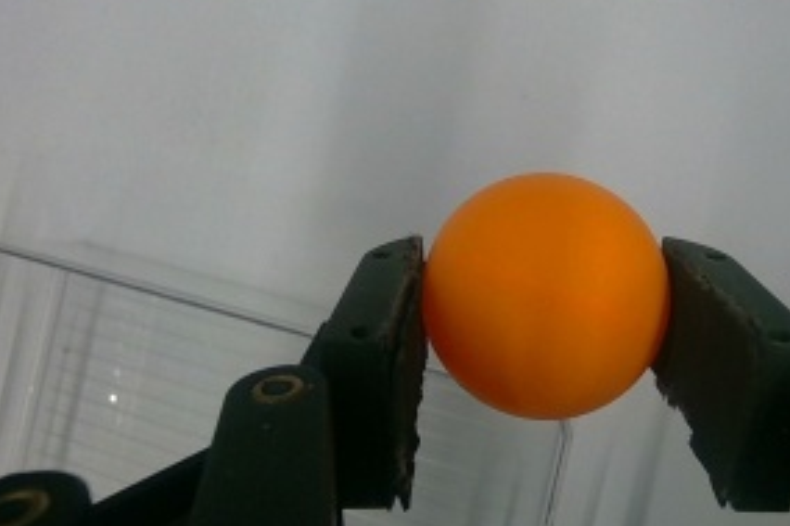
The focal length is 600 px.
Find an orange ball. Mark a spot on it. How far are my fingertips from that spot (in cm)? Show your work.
Where the fingertips would meet: pixel (544, 282), depth ~ 11.2 cm
Orange ball: pixel (543, 268), depth ~ 7.4 cm
Ahead = object depth - fingertip depth = 7.4 - 11.2 = -3.8 cm
Right of the fingertips ~ -0.4 cm
Down from the fingertips ~ -0.4 cm
Total distance = sqrt(ahead**2 + right**2 + down**2) = sqrt((-3.8)**2 + (-0.4)**2 + (-0.4)**2) = 3.8 cm
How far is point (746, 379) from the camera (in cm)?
6.4
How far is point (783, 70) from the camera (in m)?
0.230
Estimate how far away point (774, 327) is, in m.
0.065
